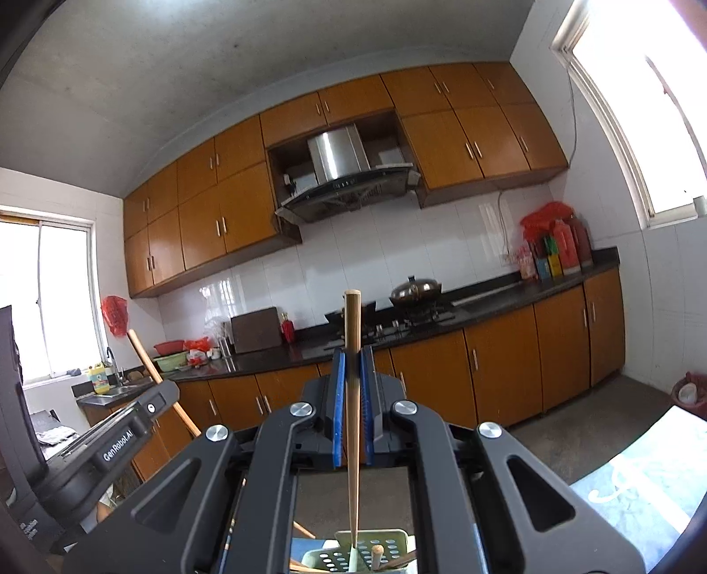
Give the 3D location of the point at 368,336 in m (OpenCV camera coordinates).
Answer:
(0.078, 0.262, 1.424)

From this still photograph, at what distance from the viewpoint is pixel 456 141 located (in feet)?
4.637

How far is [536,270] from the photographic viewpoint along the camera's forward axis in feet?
5.104

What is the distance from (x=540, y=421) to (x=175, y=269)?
262.0 centimetres

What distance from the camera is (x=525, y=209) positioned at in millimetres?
1686

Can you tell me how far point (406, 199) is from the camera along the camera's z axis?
5.999ft

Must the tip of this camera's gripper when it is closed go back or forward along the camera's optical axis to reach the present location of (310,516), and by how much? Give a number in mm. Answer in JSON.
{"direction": "forward", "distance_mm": 850}

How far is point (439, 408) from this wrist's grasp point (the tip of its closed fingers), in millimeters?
1339

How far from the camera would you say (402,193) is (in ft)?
5.861

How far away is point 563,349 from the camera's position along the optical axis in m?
1.140

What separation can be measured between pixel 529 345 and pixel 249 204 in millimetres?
1824

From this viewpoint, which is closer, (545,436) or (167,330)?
(545,436)

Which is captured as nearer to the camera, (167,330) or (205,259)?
(205,259)

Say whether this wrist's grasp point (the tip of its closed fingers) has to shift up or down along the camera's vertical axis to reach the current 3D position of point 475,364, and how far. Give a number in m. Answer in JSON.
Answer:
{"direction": "down", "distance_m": 0.349}

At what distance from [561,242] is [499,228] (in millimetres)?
493

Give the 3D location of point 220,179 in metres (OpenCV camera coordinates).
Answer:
(-0.925, -0.749, 1.639)

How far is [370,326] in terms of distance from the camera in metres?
1.566

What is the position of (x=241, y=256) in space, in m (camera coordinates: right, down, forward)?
(-0.787, -0.212, 1.801)

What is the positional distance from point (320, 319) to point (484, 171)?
146.8cm

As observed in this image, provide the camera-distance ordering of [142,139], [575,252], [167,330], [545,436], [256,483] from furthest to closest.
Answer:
[167,330] → [142,139] → [575,252] → [545,436] → [256,483]

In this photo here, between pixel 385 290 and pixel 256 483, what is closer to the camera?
pixel 256 483

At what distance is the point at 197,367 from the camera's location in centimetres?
170.1

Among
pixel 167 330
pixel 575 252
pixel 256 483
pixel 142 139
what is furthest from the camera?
pixel 167 330

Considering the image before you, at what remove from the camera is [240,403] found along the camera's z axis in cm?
140.6

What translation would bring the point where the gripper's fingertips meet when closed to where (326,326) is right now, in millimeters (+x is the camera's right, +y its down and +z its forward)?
(-188, 240, 1757)

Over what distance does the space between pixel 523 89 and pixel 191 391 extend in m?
3.162

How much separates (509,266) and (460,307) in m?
0.568
